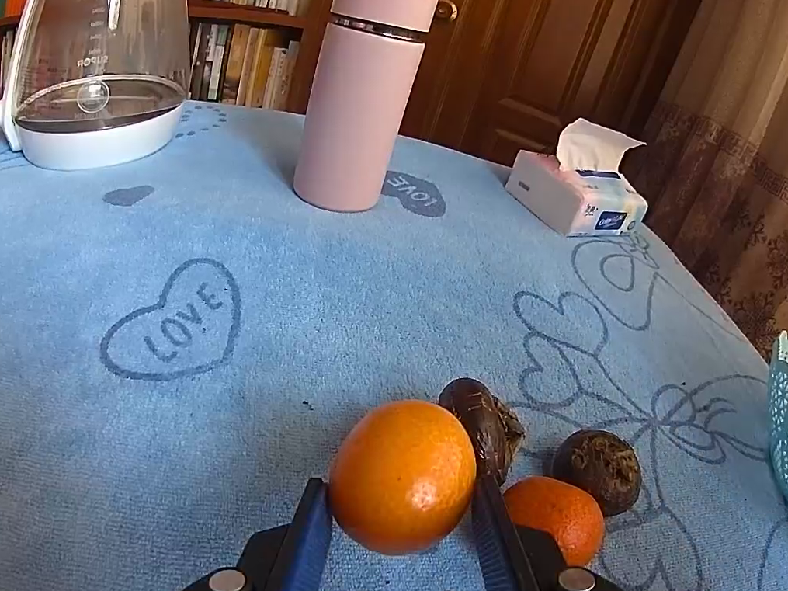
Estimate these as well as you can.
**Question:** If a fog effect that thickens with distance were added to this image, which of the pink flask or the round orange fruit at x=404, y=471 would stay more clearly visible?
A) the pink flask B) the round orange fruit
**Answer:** B) the round orange fruit

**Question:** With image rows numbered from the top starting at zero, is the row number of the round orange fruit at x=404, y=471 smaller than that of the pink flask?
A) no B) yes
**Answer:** A) no

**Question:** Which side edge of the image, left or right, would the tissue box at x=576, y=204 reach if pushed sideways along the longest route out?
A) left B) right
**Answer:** A) left

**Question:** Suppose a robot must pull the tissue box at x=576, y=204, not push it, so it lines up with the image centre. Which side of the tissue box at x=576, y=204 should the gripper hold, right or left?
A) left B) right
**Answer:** A) left

